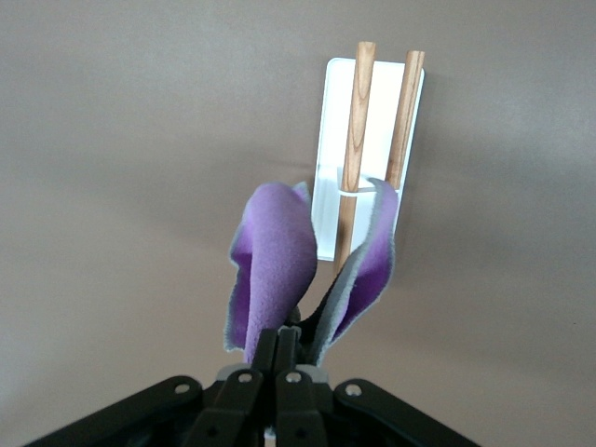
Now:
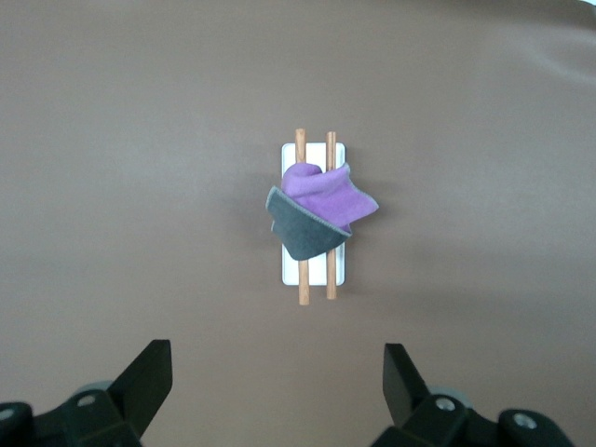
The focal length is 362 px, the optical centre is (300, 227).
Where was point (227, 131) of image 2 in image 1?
[247, 27]
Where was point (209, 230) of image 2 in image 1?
[213, 174]
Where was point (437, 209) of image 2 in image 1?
[541, 183]
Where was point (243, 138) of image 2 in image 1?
[270, 41]
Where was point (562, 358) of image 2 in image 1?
out of view
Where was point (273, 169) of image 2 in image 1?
[310, 93]
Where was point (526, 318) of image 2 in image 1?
out of view
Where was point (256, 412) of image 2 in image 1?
hidden
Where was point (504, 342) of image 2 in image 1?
[581, 360]
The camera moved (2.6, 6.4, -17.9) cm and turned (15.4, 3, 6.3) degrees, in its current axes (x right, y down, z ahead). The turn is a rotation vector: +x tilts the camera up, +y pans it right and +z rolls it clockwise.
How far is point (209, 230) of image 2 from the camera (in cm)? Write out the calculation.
Match in image 1: (213, 174)
Lens distortion: small
Without the rotation = (213, 174) rotated by (-15.4, -3, -6.3) degrees = (193, 283)
Shift in y = 283 - 230 = 53 px
Pixels from centre = 283 - 227 = 56 px
Depth = (focal length * move down - pixels from centre * move ahead) / shift = (362 * 6.4 - 56 * (-17.9)) / 53 = (2316.8 - (-1002.4)) / 53 = 3319.2 / 53 = 62.6 cm
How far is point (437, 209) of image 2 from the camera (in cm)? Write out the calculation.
Match in image 1: (541, 183)
Lens distortion: small
Without the rotation = (541, 183) rotated by (-15.4, -3, -6.3) degrees = (513, 256)
Shift in x = 513 - 437 = 76 px
Pixels from centre = 513 - 300 = 213 px
Depth = (focal length * move right - pixels from centre * move ahead) / shift = (362 * 2.6 - 213 * (-17.9)) / 76 = (941.2 - (-3812.7)) / 76 = 4753.9 / 76 = 62.6 cm
